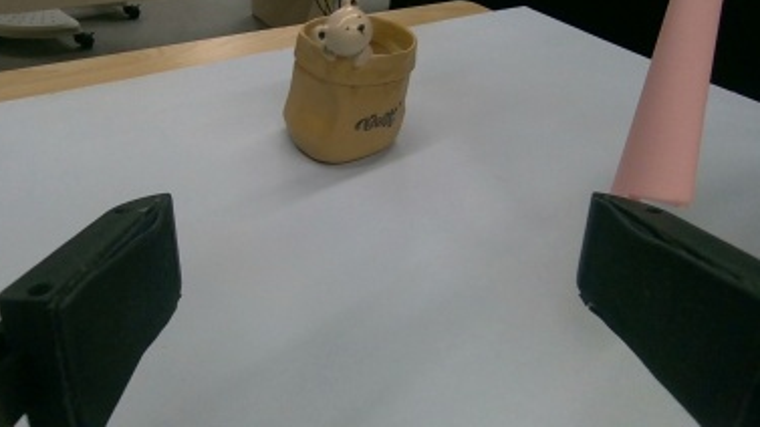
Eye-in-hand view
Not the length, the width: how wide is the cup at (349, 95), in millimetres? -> about 75 millimetres
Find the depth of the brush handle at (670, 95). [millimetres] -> about 186 millimetres
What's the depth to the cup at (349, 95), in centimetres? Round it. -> about 27 centimetres
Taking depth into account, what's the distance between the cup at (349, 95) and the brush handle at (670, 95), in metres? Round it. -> about 0.16 metres
